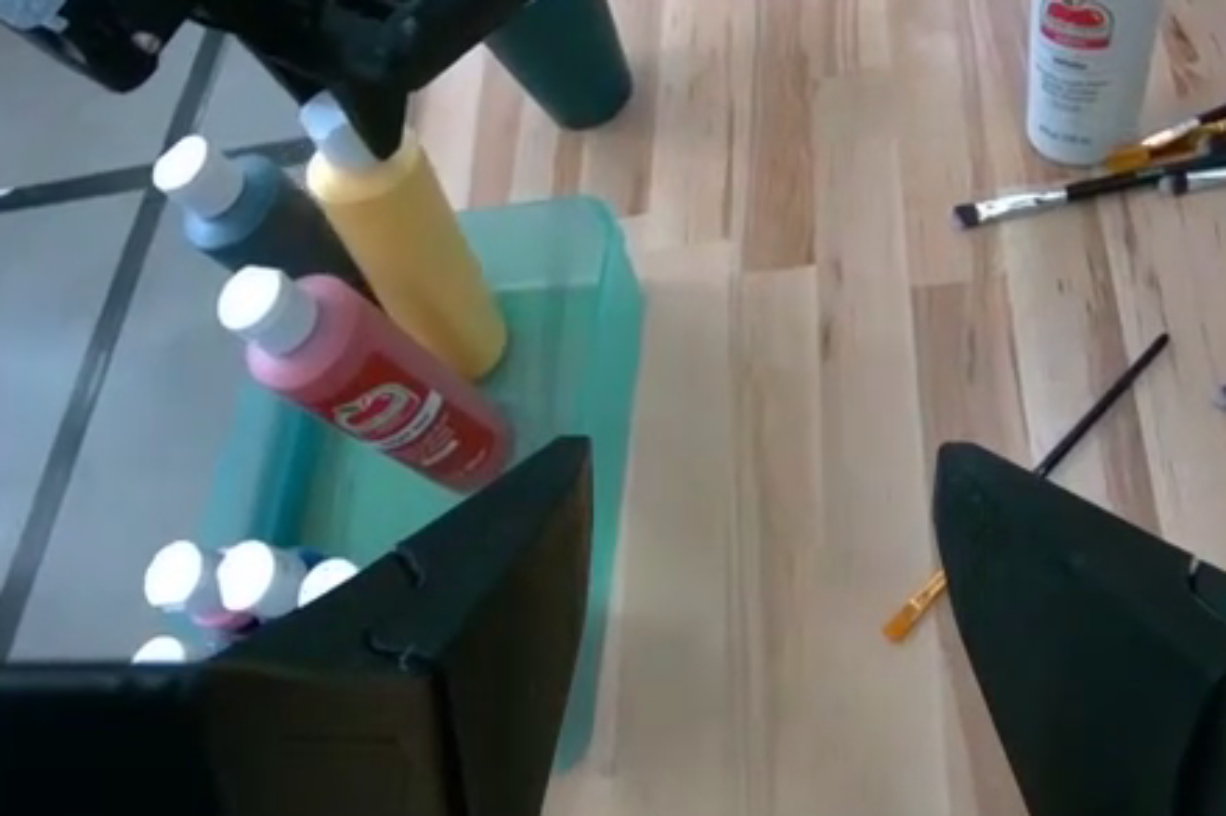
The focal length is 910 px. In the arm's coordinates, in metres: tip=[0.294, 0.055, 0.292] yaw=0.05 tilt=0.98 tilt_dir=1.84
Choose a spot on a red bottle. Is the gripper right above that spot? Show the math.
Red bottle: pixel (363, 391)
Spot straight below the gripper: (952, 799)
Error right in the image ≈ -0.190 m
Error up in the image ≈ 0.133 m
Image right, in the arm's axes = (cos(yaw), sin(yaw)) = (cos(0.05), sin(0.05)) = (0.999, 0.050)
Image up, in the arm's axes = (-sin(yaw), cos(yaw)) = (-0.050, 0.999)
Move = error right * image right + error up * image up = -0.190 * (0.999, 0.050) + 0.133 * (-0.050, 0.999) = (-0.196, 0.123) m
Goal = tip + move = (0.294, 0.055) + (-0.196, 0.123) = (0.098, 0.178) m
Distance to move = sqrt((-0.196)^2 + 0.123^2) = 0.231 m
Lined up (within 0.02 m)? 0.231 >= 0.02, so no
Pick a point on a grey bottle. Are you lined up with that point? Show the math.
Grey bottle: pixel (252, 224)
Spot straight below the gripper: (952, 799)
Error right in the image ≈ -0.244 m
Error up in the image ≈ 0.208 m
Image right, in the arm's axes = (cos(yaw), sin(yaw)) = (cos(0.05), sin(0.05)) = (0.999, 0.050)
Image up, in the arm's axes = (-sin(yaw), cos(yaw)) = (-0.050, 0.999)
Move = error right * image right + error up * image up = -0.244 * (0.999, 0.050) + 0.208 * (-0.050, 0.999) = (-0.254, 0.196) m
Goal = tip + move = (0.294, 0.055) + (-0.254, 0.196) = (0.040, 0.251) m
Distance to move = sqrt((-0.254)^2 + 0.196^2) = 0.321 m
Lined up (within 0.02 m)? 0.321 >= 0.02, so no
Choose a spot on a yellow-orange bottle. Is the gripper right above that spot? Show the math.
Yellow-orange bottle: pixel (419, 252)
Spot straight below the gripper: (952, 799)
Error right in the image ≈ -0.188 m
Error up in the image ≈ 0.212 m
Image right, in the arm's axes = (cos(yaw), sin(yaw)) = (cos(0.05), sin(0.05)) = (0.999, 0.050)
Image up, in the arm's axes = (-sin(yaw), cos(yaw)) = (-0.050, 0.999)
Move = error right * image right + error up * image up = -0.188 * (0.999, 0.050) + 0.212 * (-0.050, 0.999) = (-0.198, 0.202) m
Goal = tip + move = (0.294, 0.055) + (-0.198, 0.202) = (0.096, 0.257) m
Distance to move = sqrt((-0.198)^2 + 0.202^2) = 0.283 m
Lined up (within 0.02 m)? 0.283 >= 0.02, so no
